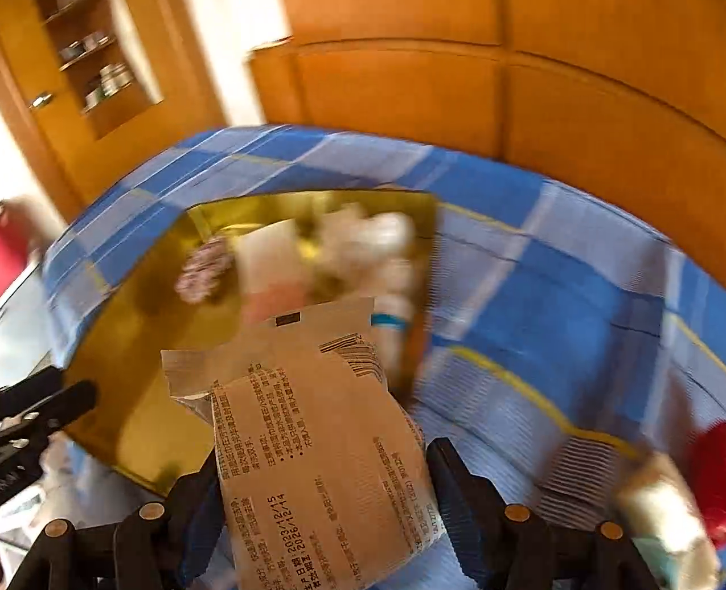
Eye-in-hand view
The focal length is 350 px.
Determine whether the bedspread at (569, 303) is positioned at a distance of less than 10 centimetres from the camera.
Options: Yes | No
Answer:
No
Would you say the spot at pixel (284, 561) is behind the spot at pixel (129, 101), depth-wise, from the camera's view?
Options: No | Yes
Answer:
No
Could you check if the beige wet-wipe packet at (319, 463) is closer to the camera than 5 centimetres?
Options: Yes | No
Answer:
No
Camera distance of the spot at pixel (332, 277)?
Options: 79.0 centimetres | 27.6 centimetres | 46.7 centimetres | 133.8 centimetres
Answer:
27.6 centimetres
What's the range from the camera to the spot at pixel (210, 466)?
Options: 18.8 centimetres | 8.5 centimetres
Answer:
8.5 centimetres
